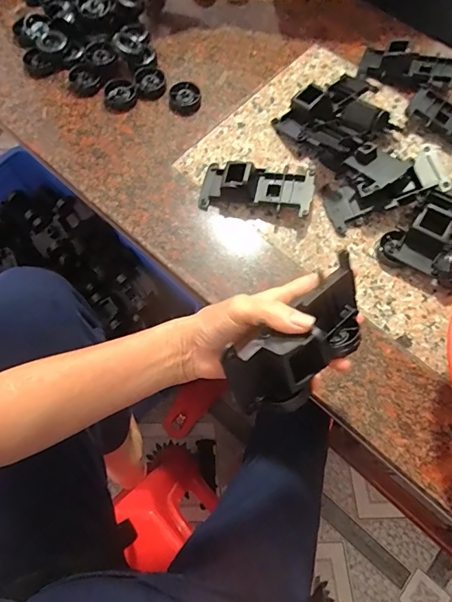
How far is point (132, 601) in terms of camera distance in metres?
0.403

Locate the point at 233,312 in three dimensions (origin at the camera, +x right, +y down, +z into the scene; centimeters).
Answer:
(0.6, 0.8, 32.5)

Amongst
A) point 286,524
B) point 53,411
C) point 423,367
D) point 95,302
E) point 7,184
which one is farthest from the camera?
point 7,184

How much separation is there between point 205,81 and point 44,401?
21.04 inches

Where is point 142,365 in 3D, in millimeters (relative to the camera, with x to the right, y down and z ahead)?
(-70, 53, 354)

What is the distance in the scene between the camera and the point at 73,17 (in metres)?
0.649

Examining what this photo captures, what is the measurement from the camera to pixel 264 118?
0.612 m

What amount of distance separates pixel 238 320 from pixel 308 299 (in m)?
0.060

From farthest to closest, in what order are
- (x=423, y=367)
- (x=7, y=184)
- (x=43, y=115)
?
(x=7, y=184) > (x=43, y=115) > (x=423, y=367)

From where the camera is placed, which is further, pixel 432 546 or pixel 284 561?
pixel 432 546

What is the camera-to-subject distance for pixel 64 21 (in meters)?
0.654

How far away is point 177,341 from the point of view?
0.353m

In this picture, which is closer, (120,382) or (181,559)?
(120,382)

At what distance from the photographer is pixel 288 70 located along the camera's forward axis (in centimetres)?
64.5

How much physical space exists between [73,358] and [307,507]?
389 mm

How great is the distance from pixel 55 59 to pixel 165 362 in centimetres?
54.3

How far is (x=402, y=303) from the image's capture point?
1.668 feet

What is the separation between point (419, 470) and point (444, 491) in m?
0.030

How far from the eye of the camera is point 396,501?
2.899ft

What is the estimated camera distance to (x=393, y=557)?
38.13 inches

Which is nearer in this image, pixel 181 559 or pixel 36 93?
pixel 181 559

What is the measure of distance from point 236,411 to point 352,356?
2.024ft

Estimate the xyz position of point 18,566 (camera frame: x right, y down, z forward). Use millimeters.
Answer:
(-216, 277, 453)
